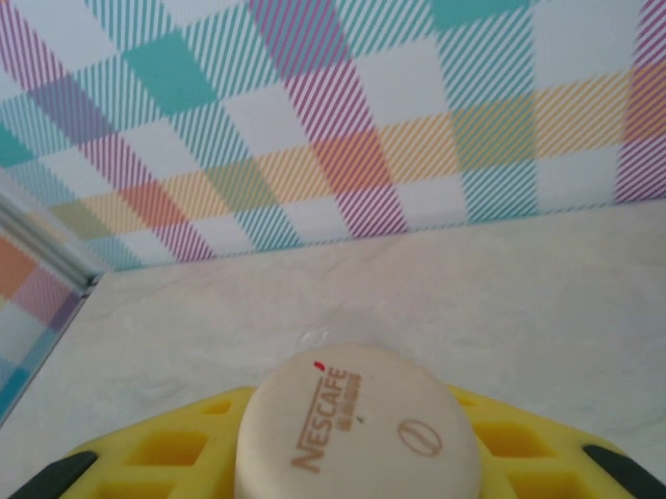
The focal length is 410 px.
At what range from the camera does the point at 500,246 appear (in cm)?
51.7

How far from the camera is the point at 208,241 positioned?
713mm

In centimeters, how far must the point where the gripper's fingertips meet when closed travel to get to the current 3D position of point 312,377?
2.6

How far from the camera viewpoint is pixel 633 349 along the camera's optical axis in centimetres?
38.2

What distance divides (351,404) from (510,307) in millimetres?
441

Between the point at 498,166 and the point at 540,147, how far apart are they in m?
0.050

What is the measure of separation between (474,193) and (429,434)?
52.0 cm

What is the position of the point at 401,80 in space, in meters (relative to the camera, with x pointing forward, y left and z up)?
(0.446, -0.080, 0.187)

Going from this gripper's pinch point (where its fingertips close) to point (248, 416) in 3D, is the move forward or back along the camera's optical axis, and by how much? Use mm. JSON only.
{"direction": "back", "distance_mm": 28}

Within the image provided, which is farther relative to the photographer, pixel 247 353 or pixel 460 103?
pixel 247 353

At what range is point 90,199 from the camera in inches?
26.92

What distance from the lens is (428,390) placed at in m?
0.070

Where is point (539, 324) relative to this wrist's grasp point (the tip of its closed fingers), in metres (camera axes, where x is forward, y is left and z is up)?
(0.338, -0.223, -0.043)

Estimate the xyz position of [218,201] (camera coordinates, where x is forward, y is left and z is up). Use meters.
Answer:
(0.634, 0.171, 0.077)

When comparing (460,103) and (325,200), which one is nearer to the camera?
(460,103)

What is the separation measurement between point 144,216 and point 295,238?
264 millimetres

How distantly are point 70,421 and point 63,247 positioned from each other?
37.1cm

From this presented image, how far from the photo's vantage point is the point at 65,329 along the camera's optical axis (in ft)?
2.498

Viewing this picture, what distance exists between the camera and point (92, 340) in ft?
2.253

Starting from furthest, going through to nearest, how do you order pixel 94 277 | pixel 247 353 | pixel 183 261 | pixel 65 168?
pixel 94 277
pixel 183 261
pixel 65 168
pixel 247 353

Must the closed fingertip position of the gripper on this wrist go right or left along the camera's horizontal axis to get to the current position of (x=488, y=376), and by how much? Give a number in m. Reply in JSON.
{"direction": "right", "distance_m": 0.162}

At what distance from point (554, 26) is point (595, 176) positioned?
0.196 meters

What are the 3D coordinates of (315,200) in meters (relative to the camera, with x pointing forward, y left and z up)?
(0.599, 0.018, 0.074)

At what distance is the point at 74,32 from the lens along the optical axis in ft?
1.536

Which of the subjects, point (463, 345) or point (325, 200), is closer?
point (463, 345)

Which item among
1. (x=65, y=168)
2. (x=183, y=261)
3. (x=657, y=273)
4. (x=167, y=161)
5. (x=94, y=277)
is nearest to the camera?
(x=657, y=273)

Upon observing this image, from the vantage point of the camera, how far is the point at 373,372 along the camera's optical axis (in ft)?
0.236
